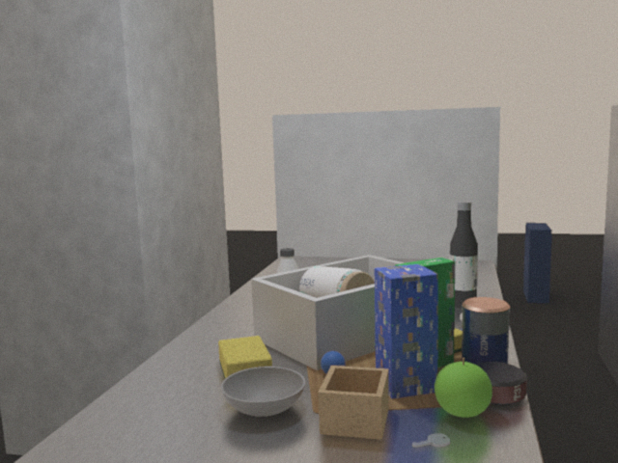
What is the Euclidean distance between the spot at (259,375) and the ball at (331,360)? Report lengths in cm.
approximately 12 cm

How far does the camera sit from the ball at (331,360)? Report lengths in cm.
approximately 97 cm

Give me the depth of the box at (407,328). Report lengths in cm.
approximately 88 cm

what depth is the spot at (259,375) at
Report lengths in cm.
approximately 94 cm

please estimate depth for the spot at (238,372)
Report lengths in cm.
approximately 92 cm

